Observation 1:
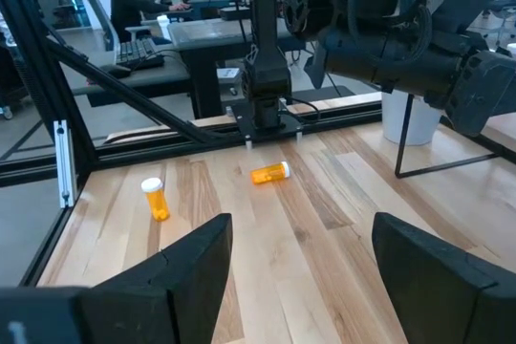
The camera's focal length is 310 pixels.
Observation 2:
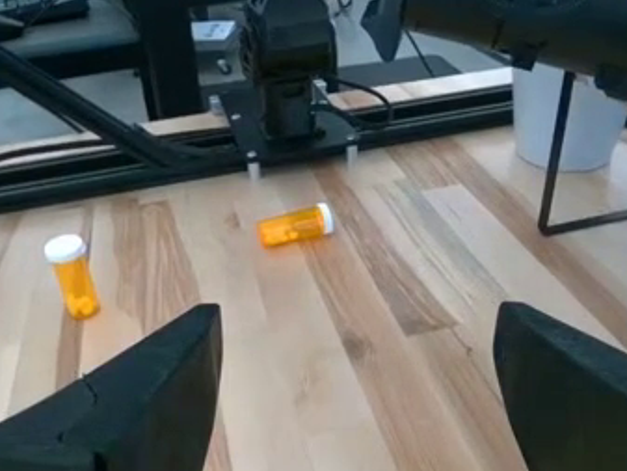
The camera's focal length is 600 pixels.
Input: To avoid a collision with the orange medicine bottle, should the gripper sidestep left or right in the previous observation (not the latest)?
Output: Right.
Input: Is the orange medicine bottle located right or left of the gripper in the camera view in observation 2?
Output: Left.
